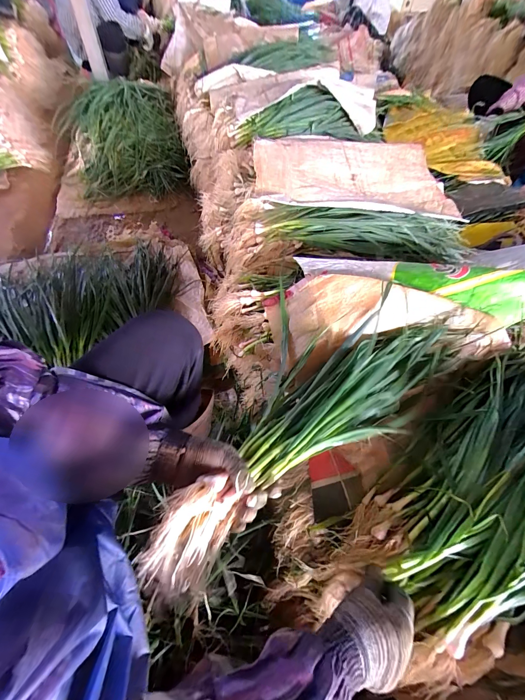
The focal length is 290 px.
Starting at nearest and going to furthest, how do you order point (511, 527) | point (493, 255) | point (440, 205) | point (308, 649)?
point (308, 649) → point (511, 527) → point (440, 205) → point (493, 255)

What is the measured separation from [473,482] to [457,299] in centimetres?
34.6

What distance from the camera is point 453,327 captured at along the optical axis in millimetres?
572

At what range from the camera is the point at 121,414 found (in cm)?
35.7

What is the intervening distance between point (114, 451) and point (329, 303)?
43.1cm

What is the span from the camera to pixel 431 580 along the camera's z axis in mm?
385

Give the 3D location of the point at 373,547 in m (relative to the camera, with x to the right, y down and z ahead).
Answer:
(0.153, 0.274, 0.402)

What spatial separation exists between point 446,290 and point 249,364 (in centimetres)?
47.9

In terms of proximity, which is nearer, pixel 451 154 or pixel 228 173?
pixel 228 173

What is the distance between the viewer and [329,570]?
0.43m

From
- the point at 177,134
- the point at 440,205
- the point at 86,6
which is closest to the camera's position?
the point at 440,205

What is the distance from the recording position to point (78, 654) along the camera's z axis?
299 millimetres

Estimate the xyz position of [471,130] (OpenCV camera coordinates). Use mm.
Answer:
(1137, -1197, 1580)

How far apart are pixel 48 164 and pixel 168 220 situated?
2.788 ft

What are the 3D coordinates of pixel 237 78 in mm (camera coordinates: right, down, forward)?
(-95, -1026, 1097)

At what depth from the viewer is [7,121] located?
4.950ft

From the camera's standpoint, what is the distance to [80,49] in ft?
5.64

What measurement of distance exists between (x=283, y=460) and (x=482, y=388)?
0.43 meters

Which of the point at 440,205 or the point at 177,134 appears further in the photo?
the point at 177,134

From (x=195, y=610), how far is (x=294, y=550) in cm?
23.5

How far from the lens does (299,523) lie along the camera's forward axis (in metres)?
0.47

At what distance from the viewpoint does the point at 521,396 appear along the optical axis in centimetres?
53.2

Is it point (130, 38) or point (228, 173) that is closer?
point (228, 173)
